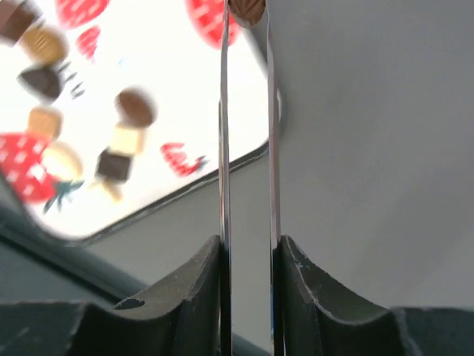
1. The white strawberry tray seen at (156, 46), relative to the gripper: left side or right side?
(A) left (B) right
(A) left
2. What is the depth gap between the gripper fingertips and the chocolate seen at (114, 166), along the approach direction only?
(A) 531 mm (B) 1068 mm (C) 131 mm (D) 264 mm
(C) 131 mm
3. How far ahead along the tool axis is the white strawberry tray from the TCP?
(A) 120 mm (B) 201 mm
(B) 201 mm
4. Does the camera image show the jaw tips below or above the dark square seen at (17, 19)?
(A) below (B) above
(A) below
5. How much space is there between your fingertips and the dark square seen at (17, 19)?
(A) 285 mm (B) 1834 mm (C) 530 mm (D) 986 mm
(A) 285 mm
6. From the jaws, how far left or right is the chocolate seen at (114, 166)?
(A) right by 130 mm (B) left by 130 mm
(B) left by 130 mm
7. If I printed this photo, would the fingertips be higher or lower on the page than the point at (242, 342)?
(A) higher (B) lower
(A) higher
